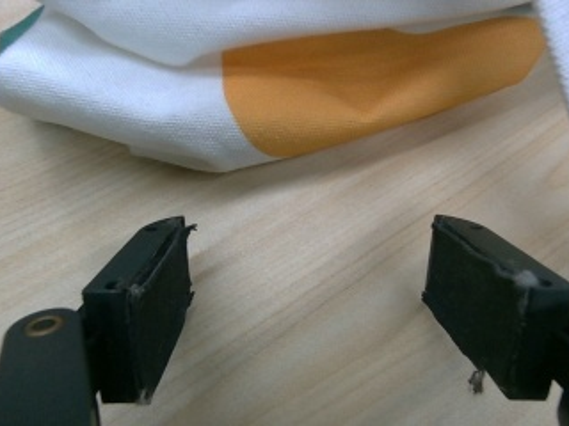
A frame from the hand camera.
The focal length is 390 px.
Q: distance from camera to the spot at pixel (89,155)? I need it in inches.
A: 5.0 in
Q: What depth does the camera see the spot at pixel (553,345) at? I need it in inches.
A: 2.6 in
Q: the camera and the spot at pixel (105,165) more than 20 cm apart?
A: no
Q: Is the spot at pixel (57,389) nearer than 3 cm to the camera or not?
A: no
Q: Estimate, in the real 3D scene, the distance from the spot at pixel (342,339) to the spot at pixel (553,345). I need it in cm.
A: 5.4 cm
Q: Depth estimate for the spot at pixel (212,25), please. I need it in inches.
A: 4.0 in
